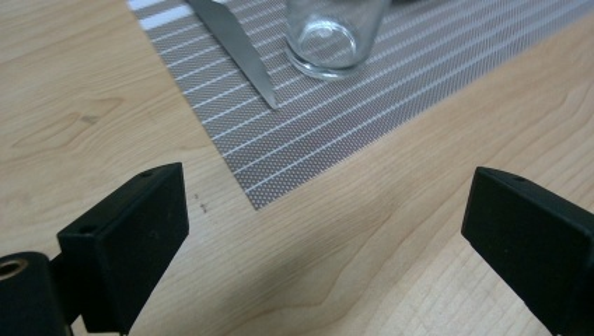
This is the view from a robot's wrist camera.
quick check: the point at (551, 265) or the point at (362, 44) closer to cam? Answer in JSON.
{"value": "point at (551, 265)"}

quick check: the point at (45, 213) or the point at (14, 86) closer to cam? Answer in JSON.
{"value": "point at (45, 213)"}

Please report the distance between the lens and the point at (65, 107). Report lengths in m. Answer in JSON.
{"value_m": 0.181}

Any idea how far the point at (433, 111) is from the point at (65, 107), in m? Answer in JSON.
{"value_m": 0.228}

Say the depth of the point at (433, 111). Report lengths in m. Answer in JSON.
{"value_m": 0.195}

Please report the distance between the lens and the point at (443, 161). Report lengths in m. Answer in JSON.
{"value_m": 0.181}

I'm wondering how far the point at (14, 86) is from the point at (443, 161). Report lengths in m. Answer in JSON.
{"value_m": 0.264}

